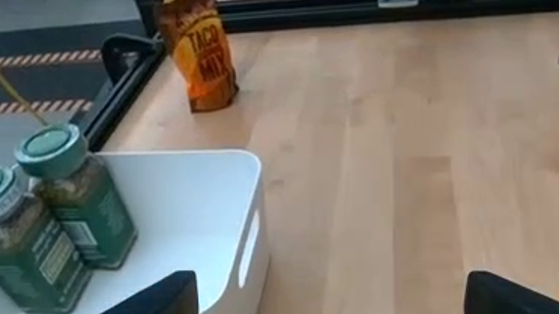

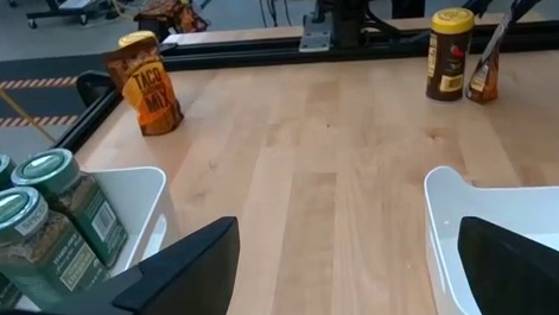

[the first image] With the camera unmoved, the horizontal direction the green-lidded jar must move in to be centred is right.
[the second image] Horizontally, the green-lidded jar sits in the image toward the left.
